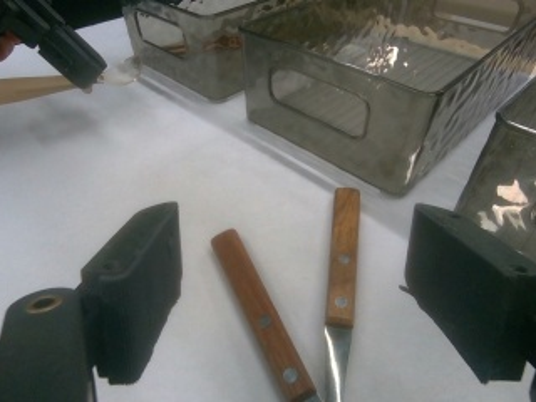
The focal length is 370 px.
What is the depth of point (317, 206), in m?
0.239
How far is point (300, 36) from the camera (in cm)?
31.7
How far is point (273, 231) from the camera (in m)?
0.224
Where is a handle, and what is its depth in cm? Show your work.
Location: (292, 376)
Edges: (249, 322), (275, 309)
Apparent size = √((275 − 249)² + (322 − 309)²) = 29 px
True size ≈ 1.3 cm
Depth = focal length × true size / apparent size = 370 × 1.3 / 29 = 16.6 cm
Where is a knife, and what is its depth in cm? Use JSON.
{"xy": [345, 203], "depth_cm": 22.5}
